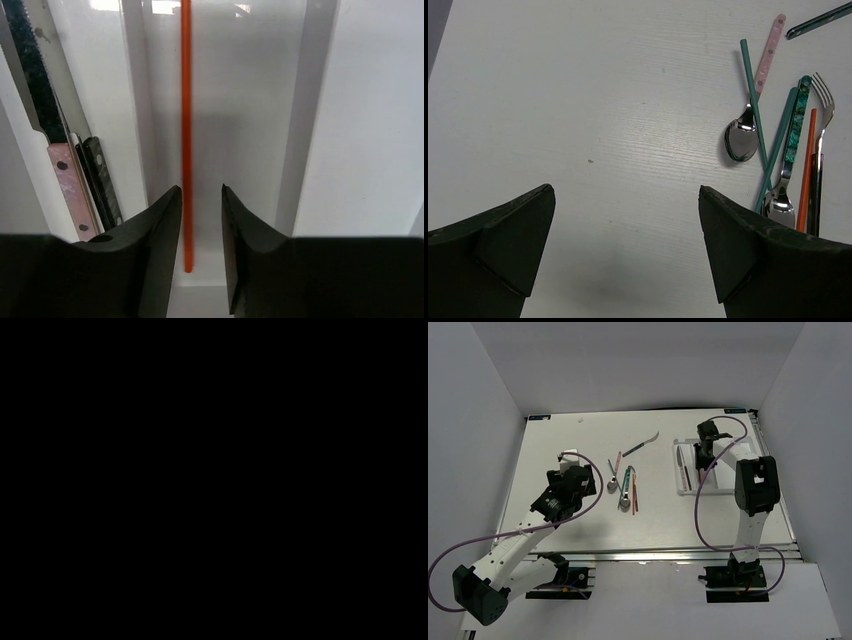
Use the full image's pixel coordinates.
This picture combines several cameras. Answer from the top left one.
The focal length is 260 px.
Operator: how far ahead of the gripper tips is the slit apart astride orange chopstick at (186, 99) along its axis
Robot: 3.3 cm
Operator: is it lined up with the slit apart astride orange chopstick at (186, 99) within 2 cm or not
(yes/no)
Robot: no
